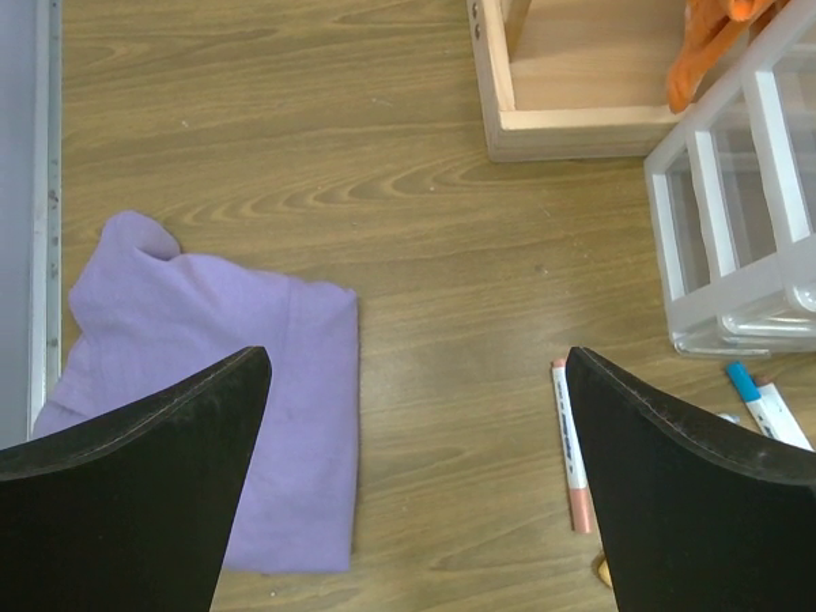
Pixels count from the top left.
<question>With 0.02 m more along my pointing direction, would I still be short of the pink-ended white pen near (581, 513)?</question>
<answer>Yes.</answer>
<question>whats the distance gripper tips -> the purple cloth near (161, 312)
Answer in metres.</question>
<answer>0.270 m in a straight line.</answer>
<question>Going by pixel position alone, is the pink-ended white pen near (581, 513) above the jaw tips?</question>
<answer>No.</answer>
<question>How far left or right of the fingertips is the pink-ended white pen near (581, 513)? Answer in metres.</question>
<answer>My estimate is 0.107 m to the right.</answer>
